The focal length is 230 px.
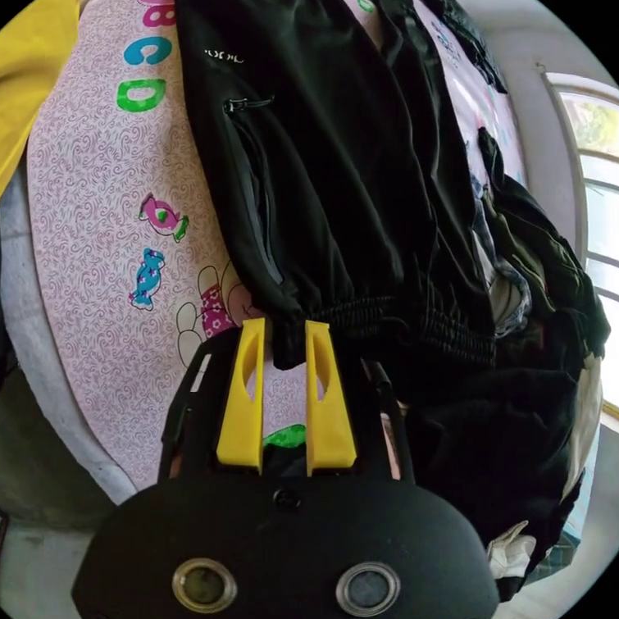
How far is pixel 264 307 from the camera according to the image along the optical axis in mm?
184

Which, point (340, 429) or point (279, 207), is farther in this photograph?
point (279, 207)

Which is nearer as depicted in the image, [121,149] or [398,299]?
[121,149]

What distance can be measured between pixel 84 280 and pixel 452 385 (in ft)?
1.352

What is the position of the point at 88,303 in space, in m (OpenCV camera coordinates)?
(-0.156, -0.006, 0.115)

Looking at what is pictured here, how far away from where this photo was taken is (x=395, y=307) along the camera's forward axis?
27.1 cm

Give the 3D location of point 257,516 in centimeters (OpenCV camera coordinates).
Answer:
(-1.0, 4.6, 3.7)

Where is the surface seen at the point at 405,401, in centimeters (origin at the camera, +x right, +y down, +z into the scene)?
(13.3, 12.2, 28.4)

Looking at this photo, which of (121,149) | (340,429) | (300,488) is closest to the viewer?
(300,488)

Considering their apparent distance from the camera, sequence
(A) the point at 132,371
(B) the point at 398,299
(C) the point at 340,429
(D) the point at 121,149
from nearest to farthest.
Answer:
(C) the point at 340,429 < (D) the point at 121,149 < (A) the point at 132,371 < (B) the point at 398,299

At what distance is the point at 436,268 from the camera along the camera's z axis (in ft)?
0.926

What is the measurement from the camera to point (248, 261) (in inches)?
6.37

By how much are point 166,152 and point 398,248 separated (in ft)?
0.826

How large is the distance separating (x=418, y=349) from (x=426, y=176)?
0.232 meters

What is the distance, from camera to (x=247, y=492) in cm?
4.2

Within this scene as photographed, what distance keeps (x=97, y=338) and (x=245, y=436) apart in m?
0.153

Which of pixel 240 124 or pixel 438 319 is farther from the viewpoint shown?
pixel 438 319

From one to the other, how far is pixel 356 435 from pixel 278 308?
5.11 inches

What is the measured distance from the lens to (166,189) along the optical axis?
5.24 inches

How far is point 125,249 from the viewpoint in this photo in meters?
0.125

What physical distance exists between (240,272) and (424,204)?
0.728 ft

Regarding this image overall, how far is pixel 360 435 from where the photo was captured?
2.53 inches

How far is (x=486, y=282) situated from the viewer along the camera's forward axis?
0.307 m
